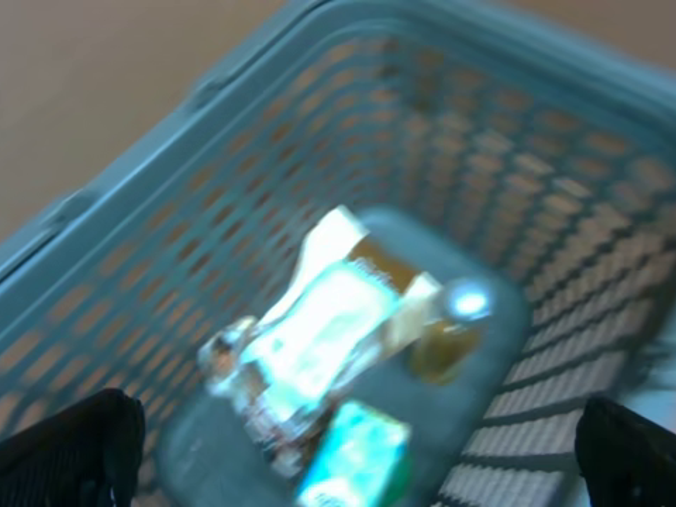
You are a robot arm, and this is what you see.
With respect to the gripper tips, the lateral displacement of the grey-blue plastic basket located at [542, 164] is 14.1 centimetres right.
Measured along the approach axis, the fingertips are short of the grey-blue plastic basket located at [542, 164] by 26.6 centimetres.
